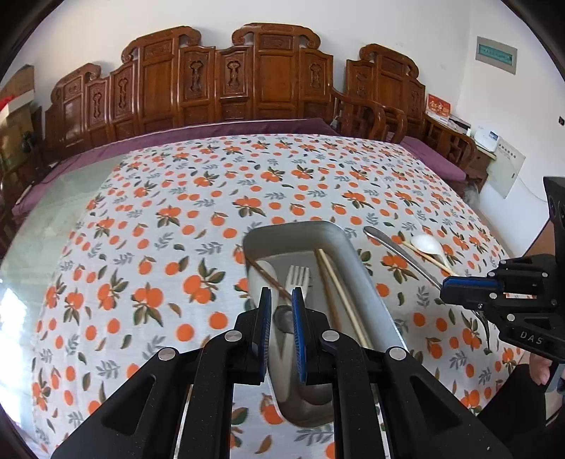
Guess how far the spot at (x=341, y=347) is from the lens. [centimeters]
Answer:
7.2 cm.
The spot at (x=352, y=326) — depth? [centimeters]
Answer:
22.4 cm.
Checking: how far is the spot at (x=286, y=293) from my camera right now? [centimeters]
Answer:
24.6 cm.
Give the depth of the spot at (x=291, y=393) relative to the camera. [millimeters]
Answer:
168 mm.
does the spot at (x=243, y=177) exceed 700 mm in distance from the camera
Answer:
No.
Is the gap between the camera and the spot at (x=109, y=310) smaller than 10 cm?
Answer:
No.
